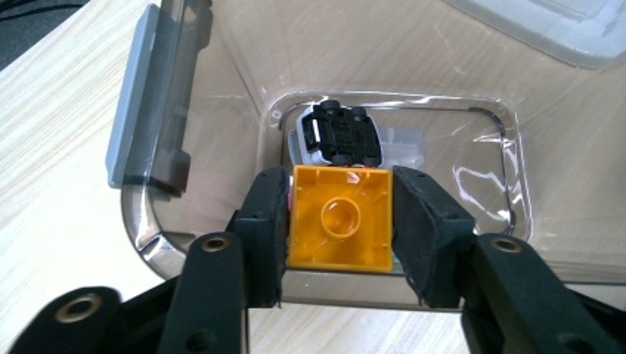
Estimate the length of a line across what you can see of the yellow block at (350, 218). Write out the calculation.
Actual size ≈ 3.2 cm
Edges: (291, 216), (391, 221)
Size in pixels = √((391 - 291)² + (221 - 216)²) = 100 px
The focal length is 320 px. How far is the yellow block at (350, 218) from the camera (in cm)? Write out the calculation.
Depth = focal length × actual size / size in pixels = 320 × 3.2 / 100 = 10.2 cm
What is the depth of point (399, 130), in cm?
24.4
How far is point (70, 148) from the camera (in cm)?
25.3
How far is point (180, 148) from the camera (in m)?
0.13
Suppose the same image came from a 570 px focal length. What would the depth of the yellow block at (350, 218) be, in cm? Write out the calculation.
Depth = focal length × actual size / size in pixels = 570 × 3.2 / 100 = 18.2 cm
